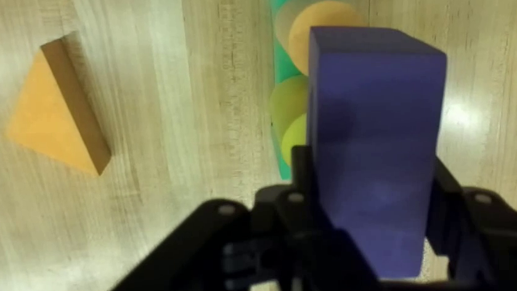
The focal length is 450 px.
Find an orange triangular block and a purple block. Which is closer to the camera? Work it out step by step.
Orange triangular block: at (51, 118), depth ≈ 32.7 cm
Purple block: at (381, 139), depth ≈ 14.1 cm
Compare the depths: 14.1 < 32.7
Closer: purple block
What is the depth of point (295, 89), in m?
0.262
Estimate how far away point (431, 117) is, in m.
0.140
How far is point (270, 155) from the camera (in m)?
0.395
